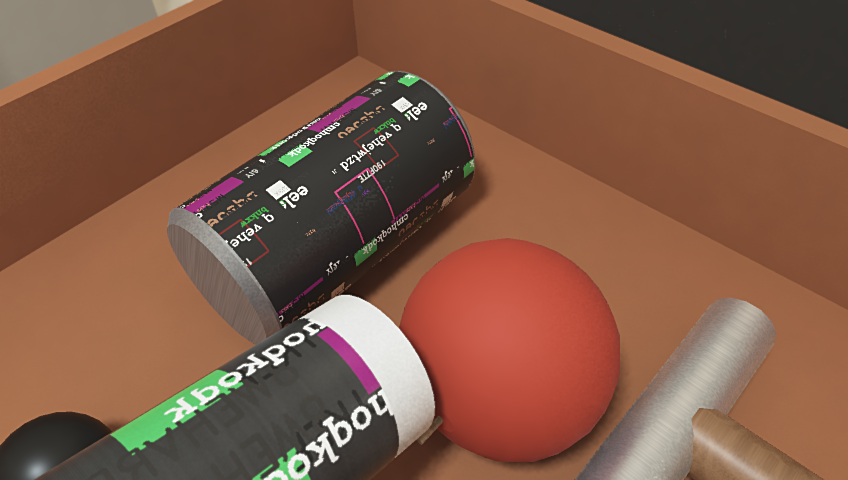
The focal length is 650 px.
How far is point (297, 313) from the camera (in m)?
0.242
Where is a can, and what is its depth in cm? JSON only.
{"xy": [323, 204], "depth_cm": 24.2}
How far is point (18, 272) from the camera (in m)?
0.300
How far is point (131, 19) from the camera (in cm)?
145.2
